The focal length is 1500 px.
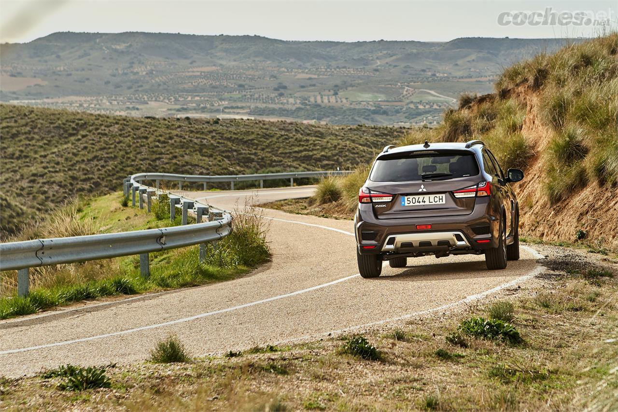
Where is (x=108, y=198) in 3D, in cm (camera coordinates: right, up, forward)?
(-871, 33, 6512)

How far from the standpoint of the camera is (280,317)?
53.7 ft

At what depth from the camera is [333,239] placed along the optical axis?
34.7 metres

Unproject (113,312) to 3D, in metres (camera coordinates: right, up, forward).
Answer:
(-2.39, -1.30, 18.33)

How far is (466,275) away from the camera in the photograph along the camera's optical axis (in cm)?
2152

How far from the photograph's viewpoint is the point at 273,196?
222ft

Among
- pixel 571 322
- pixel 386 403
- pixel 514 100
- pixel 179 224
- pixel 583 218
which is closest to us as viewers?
pixel 386 403

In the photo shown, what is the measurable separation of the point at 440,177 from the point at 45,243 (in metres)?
5.38

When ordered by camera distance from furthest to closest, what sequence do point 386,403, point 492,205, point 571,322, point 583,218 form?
1. point 583,218
2. point 492,205
3. point 571,322
4. point 386,403

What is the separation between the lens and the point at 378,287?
20.0 m

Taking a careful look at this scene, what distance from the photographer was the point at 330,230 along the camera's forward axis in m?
38.7

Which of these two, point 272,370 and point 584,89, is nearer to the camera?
point 272,370

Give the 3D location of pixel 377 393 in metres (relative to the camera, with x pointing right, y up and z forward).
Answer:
(0.45, -1.23, 9.77)

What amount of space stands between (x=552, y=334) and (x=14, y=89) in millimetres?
7691

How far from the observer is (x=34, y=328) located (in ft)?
54.4

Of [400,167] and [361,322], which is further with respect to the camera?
[400,167]

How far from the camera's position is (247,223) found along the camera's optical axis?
3020 centimetres

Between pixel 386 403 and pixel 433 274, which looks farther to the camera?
pixel 433 274

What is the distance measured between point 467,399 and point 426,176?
11.3m

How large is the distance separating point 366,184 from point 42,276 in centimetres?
941

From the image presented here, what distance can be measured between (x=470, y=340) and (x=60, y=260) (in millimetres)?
8344

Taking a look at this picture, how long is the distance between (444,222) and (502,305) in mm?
5475

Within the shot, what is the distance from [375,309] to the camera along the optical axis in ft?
54.7
